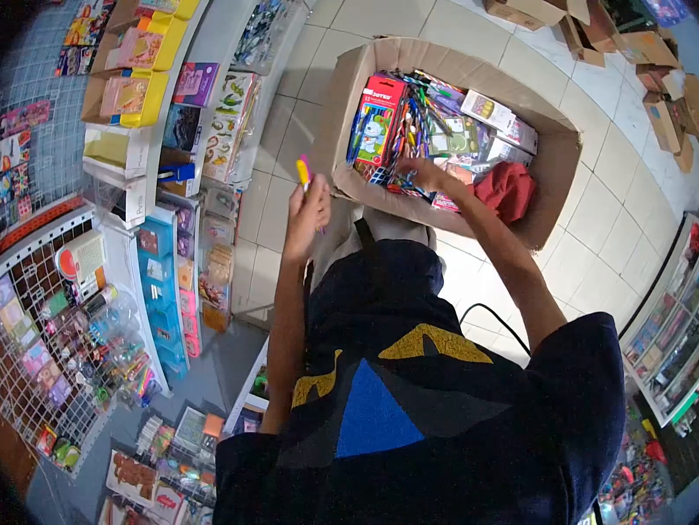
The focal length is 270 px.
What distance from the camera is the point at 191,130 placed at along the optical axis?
28.52 inches

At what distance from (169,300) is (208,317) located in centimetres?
64.3

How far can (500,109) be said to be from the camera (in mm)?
505

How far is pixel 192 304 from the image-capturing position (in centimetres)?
112.1

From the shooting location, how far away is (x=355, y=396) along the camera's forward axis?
0.233 m

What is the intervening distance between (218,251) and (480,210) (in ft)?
4.178

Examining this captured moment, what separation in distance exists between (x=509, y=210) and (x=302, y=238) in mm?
501

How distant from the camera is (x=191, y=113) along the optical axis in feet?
2.323

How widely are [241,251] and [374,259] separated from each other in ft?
3.907

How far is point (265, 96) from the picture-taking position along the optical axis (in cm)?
95.4

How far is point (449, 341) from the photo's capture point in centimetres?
25.7

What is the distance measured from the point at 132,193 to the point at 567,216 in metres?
1.960

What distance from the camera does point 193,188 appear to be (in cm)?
88.2

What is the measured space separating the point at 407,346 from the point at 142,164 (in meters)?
0.803

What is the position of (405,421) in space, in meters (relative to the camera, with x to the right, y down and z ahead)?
(0.044, 0.129, 0.187)

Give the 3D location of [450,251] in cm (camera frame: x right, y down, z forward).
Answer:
(68.7, -7.5, 175.0)

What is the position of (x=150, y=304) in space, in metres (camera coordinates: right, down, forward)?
(-0.862, 0.176, 0.917)

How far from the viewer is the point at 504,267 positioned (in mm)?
360
